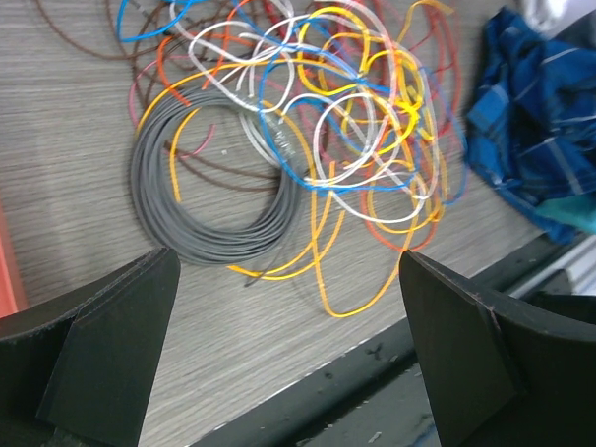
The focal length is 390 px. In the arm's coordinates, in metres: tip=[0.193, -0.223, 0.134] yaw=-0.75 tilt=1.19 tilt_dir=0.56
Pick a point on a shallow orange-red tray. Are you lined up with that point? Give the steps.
Shallow orange-red tray: at (2, 289)
Where the gripper would land, going straight down: (186, 278)
Error right in the image ≈ -0.094 m
Error up in the image ≈ -0.009 m
Image right, in the arm's axes = (cos(yaw), sin(yaw)) = (cos(-0.75), sin(-0.75)) = (0.732, -0.682)
Image up, in the arm's axes = (-sin(yaw), cos(yaw)) = (0.682, 0.732)
Move = error right * image right + error up * image up = -0.094 * (0.732, -0.682) + (-0.009) * (0.682, 0.732) = (-0.075, 0.058) m
Goal = tip + move = (0.193, -0.223) + (-0.075, 0.058) = (0.118, -0.165) m
Length of the move = sqrt((-0.075)^2 + 0.058^2) = 0.095 m
Lined up (within 0.02 m)? 0.095 >= 0.02, so no
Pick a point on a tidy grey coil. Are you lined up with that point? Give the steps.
Tidy grey coil: at (203, 245)
Where the gripper would land, going straight down: (186, 278)
Error right in the image ≈ 0.006 m
Error up in the image ≈ 0.020 m
Image right, in the arm's axes = (cos(yaw), sin(yaw)) = (cos(-0.75), sin(-0.75)) = (0.732, -0.682)
Image up, in the arm's axes = (-sin(yaw), cos(yaw)) = (0.682, 0.732)
Move = error right * image right + error up * image up = 0.006 * (0.732, -0.682) + 0.020 * (0.682, 0.732) = (0.018, 0.011) m
Goal = tip + move = (0.193, -0.223) + (0.018, 0.011) = (0.211, -0.212) m
Length of the move = sqrt(0.018^2 + 0.011^2) = 0.021 m
Lined up (within 0.02 m)? 0.021 >= 0.02, so no
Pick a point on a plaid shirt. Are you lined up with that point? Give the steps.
Plaid shirt: at (539, 115)
Where the gripper would land, going straight down: (186, 278)
Error right in the image ≈ 0.366 m
Error up in the image ≈ 0.191 m
Image right, in the arm's axes = (cos(yaw), sin(yaw)) = (cos(-0.75), sin(-0.75)) = (0.732, -0.682)
Image up, in the arm's axes = (-sin(yaw), cos(yaw)) = (0.682, 0.732)
Move = error right * image right + error up * image up = 0.366 * (0.732, -0.682) + 0.191 * (0.682, 0.732) = (0.398, -0.110) m
Goal = tip + move = (0.193, -0.223) + (0.398, -0.110) = (0.591, -0.333) m
Length of the move = sqrt(0.398^2 + (-0.110)^2) = 0.413 m
Lined up (within 0.02 m)? 0.413 >= 0.02, so no
